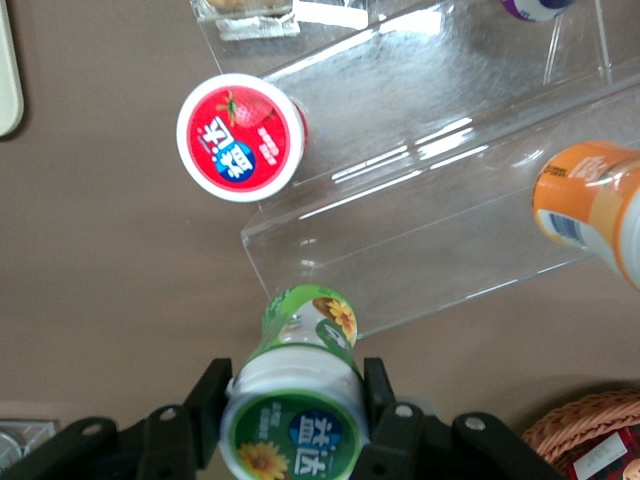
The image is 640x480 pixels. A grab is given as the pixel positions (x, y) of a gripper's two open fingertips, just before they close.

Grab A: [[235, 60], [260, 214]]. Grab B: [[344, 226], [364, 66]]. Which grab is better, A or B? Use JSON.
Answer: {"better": "A", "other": "misses"}

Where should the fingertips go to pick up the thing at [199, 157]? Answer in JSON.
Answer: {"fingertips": [[246, 60], [263, 212]]}

